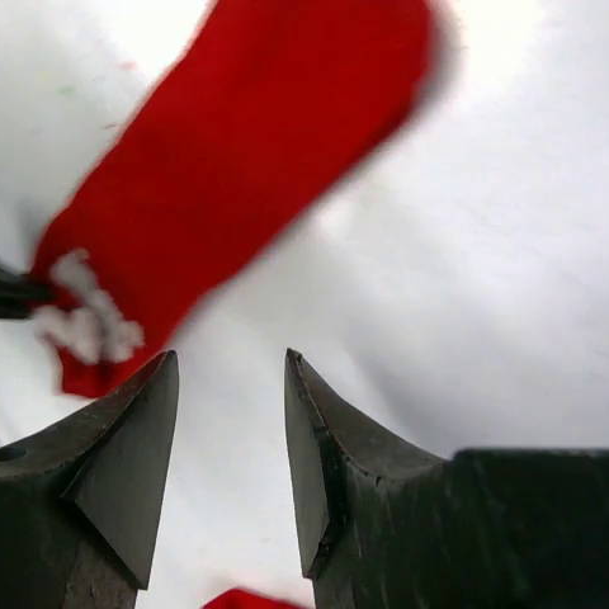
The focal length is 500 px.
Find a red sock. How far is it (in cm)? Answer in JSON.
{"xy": [286, 89], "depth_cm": 17.8}
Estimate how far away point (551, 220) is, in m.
0.152
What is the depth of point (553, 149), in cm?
14.8
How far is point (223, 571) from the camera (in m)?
0.251
